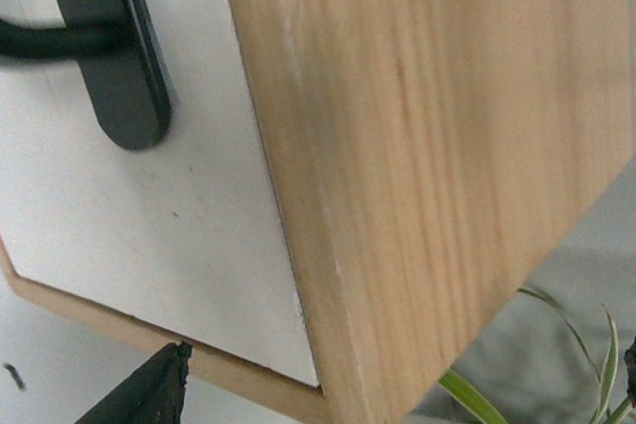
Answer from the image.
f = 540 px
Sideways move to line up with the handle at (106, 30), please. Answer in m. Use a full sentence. Compared with the fingertips, the handle at (106, 30) sits off to the side by 0.053 metres to the left.
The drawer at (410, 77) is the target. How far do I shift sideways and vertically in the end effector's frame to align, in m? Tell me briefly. You'd move 0.006 metres to the right and 0.042 metres up.
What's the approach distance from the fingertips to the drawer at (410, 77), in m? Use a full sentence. The forward offset of the drawer at (410, 77) from the gripper's fingertips along the gripper's pointing direction is 0.033 metres.
